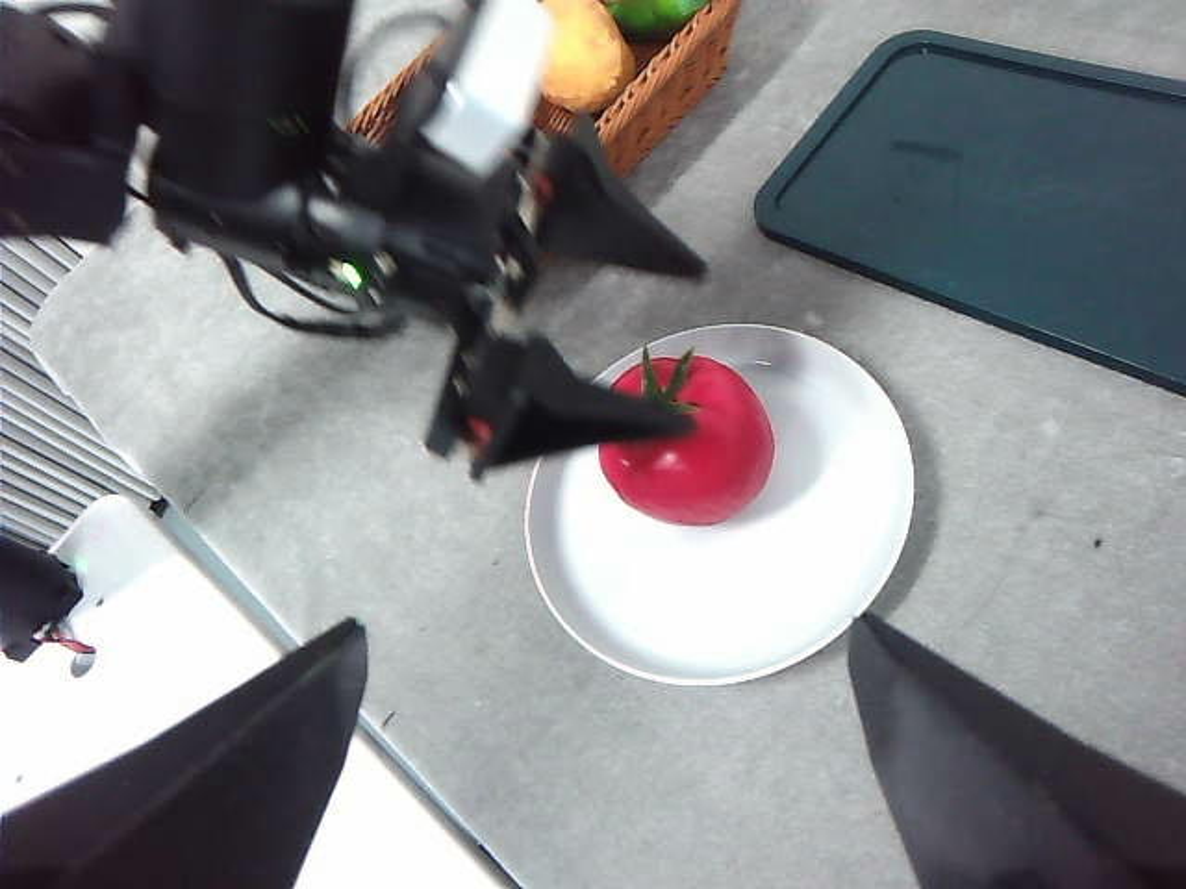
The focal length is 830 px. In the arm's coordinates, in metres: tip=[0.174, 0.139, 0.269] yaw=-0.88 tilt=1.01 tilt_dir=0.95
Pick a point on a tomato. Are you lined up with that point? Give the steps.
Tomato: pixel (690, 447)
Where the gripper would land if it went straight down: (856, 866)
Offset right in the image ≈ -0.033 m
Offset up in the image ≈ 0.150 m
Image right, in the arm's axes = (cos(yaw), sin(yaw)) = (cos(-0.88), sin(-0.88)) = (0.637, -0.771)
Image up, in the arm's axes = (-sin(yaw), cos(yaw)) = (0.771, 0.637)
Move = offset right · image right + offset up · image up = -0.033 · (0.637, -0.771) + 0.150 · (0.771, 0.637) = (0.095, 0.121) m
Target = tip + move = (0.174, 0.139) + (0.095, 0.121) = (0.269, 0.260) m
Length of the move = √(0.095² + 0.121²) = 0.154 m
Lined up (within 0.02 m)? 0.154 ≥ 0.02, so no
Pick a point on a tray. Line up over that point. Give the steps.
Tray: pixel (1010, 186)
Where the gripper would land if it went straight down: (856, 866)
Offset right in the image ≈ 0.128 m
Offset up in the image ≈ 0.304 m
Image right, in the arm's axes = (cos(yaw), sin(yaw)) = (cos(-0.88), sin(-0.88)) = (0.637, -0.771)
Image up, in the arm's axes = (-sin(yaw), cos(yaw)) = (0.771, 0.637)
Move = offset right · image right + offset up · image up = 0.128 · (0.637, -0.771) + 0.304 · (0.771, 0.637) = (0.316, 0.095) m
Target = tip + move = (0.174, 0.139) + (0.316, 0.095) = (0.490, 0.234) m
Length of the move = √(0.316² + 0.095²) = 0.330 m
Already lined up (within 0.02 m)? 0.330 ≥ 0.02, so no
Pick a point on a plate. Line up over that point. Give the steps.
Plate: pixel (816, 558)
Where the gripper would land if it went straight down: (856, 866)
Offset right in the image ≈ 0.003 m
Offset up in the image ≈ 0.120 m
Image right, in the arm's axes = (cos(yaw), sin(yaw)) = (cos(-0.88), sin(-0.88)) = (0.637, -0.771)
Image up, in the arm's axes = (-sin(yaw), cos(yaw)) = (0.771, 0.637)
Move = offset right · image right + offset up · image up = 0.003 · (0.637, -0.771) + 0.120 · (0.771, 0.637) = (0.094, 0.074) m
Target = tip + move = (0.174, 0.139) + (0.094, 0.074) = (0.268, 0.213) m
Length of the move = √(0.094² + 0.074²) = 0.120 m
Already lined up (within 0.02 m)? 0.120 ≥ 0.02, so no
